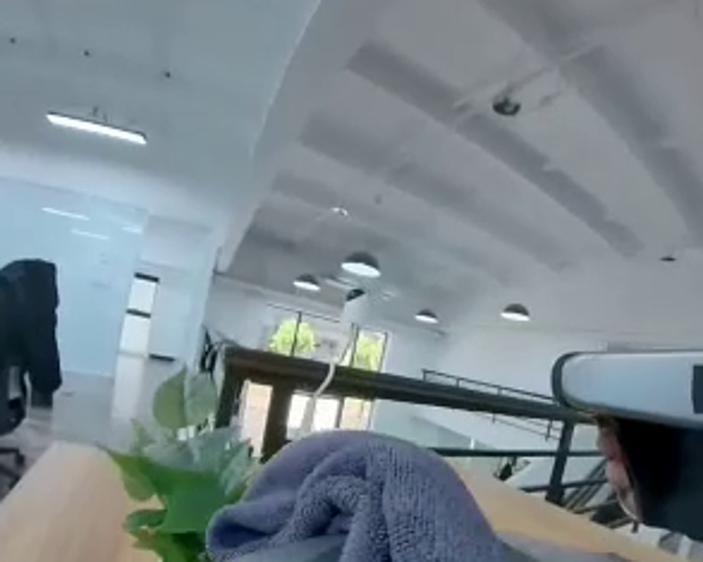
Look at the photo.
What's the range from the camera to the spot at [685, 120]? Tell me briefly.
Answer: The spot at [685, 120] has a depth from the camera of 2.320 m.
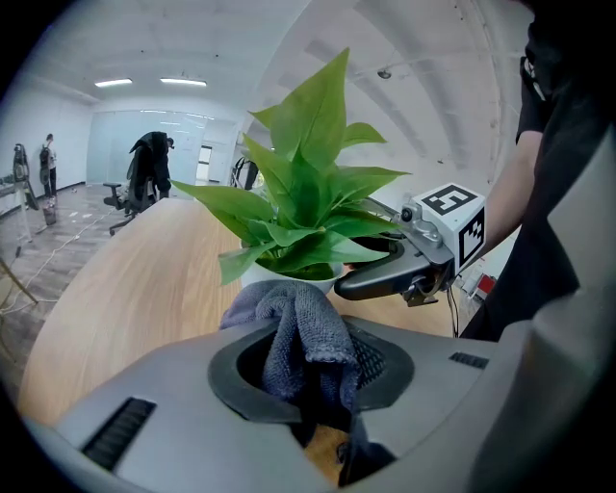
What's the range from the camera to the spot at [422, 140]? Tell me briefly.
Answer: The spot at [422, 140] has a depth from the camera of 3.211 m.
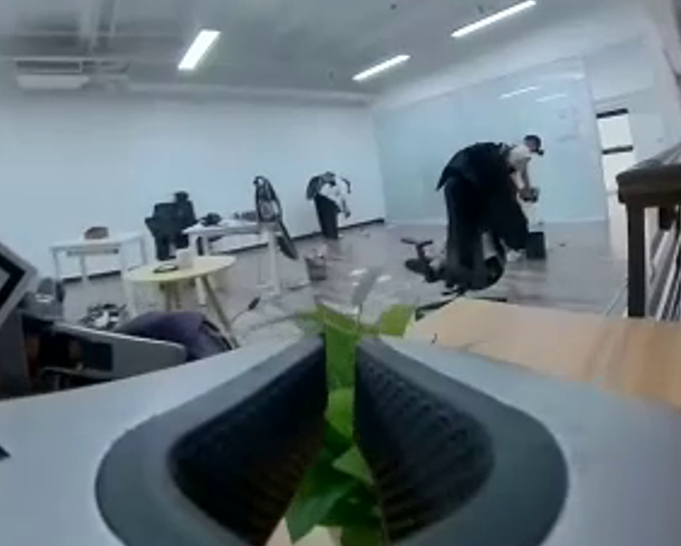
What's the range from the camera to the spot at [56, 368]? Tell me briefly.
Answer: The spot at [56, 368] has a depth from the camera of 0.229 m.
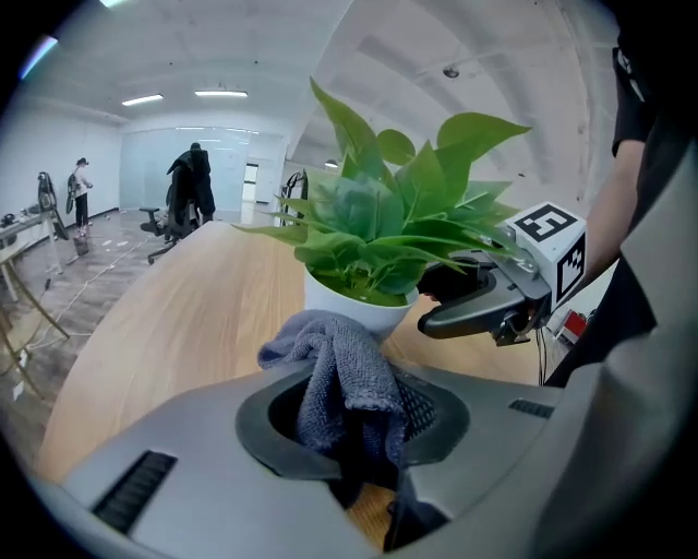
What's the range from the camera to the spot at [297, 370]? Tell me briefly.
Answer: The spot at [297, 370] has a depth from the camera of 0.085 m.
